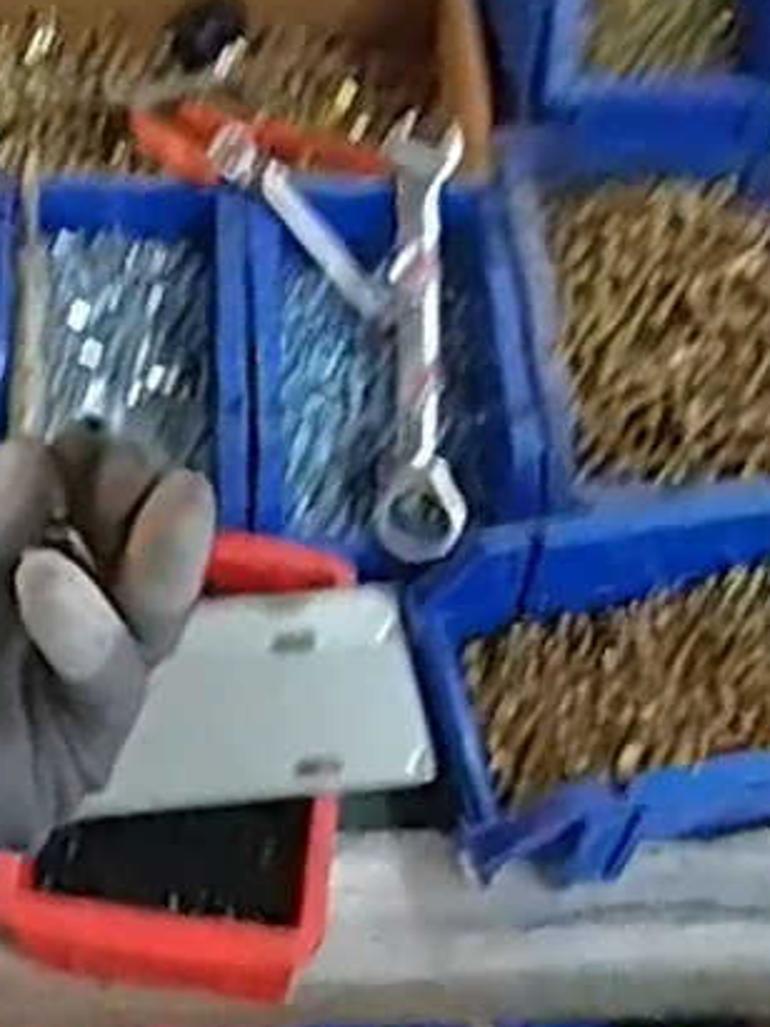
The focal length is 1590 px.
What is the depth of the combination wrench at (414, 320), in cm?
60.0
